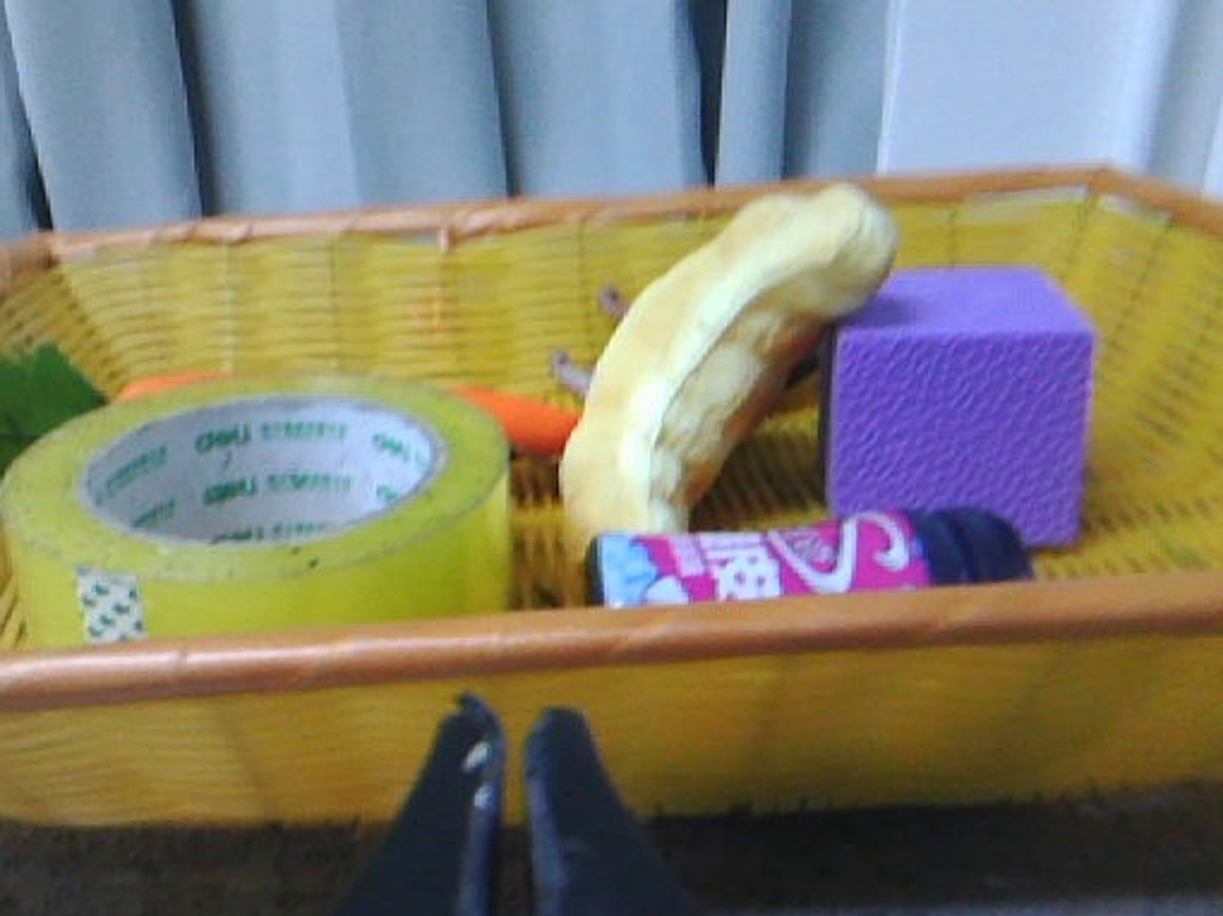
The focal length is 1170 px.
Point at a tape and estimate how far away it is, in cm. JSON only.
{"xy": [209, 509], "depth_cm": 30.7}
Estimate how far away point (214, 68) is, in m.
0.594
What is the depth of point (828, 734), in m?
0.197
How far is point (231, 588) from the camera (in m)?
0.216
